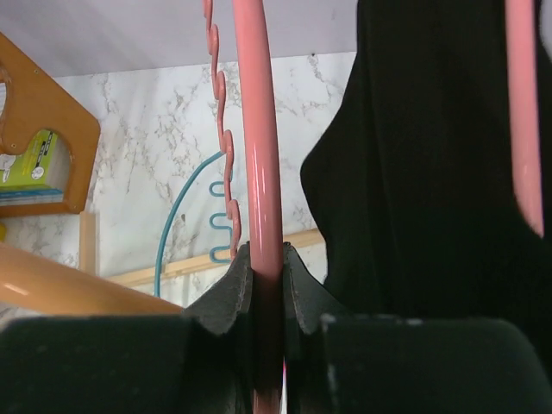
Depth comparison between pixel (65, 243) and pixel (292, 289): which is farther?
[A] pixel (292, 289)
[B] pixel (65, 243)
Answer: B
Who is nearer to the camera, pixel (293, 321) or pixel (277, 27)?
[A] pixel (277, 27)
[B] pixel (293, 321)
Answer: B
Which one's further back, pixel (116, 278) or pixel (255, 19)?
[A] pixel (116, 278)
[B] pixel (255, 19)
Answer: A
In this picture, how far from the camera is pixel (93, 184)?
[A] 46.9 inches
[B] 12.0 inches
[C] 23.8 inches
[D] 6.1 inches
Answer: C
